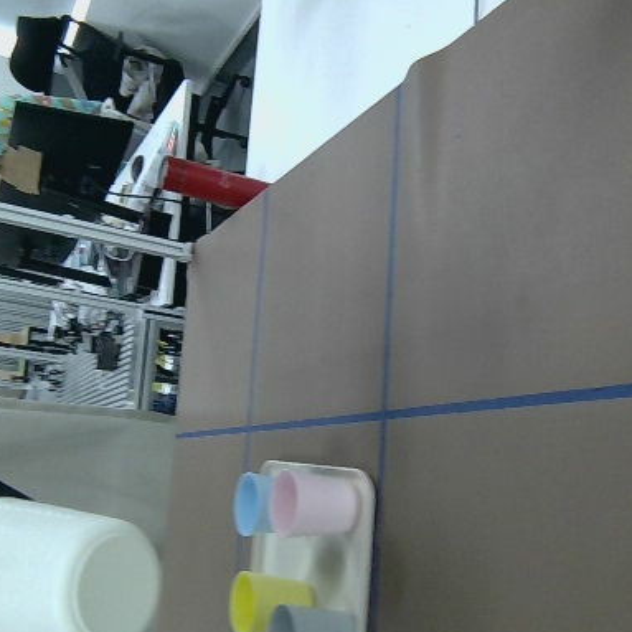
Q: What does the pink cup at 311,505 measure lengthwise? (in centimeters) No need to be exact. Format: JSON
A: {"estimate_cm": 10}
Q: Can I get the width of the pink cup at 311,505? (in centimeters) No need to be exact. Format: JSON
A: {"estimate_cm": 6}
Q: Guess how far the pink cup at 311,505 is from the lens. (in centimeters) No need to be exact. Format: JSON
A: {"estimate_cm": 82}
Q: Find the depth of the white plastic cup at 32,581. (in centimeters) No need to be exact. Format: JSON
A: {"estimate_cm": 36}
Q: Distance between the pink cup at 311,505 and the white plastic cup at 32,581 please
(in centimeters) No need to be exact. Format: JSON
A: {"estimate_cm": 48}
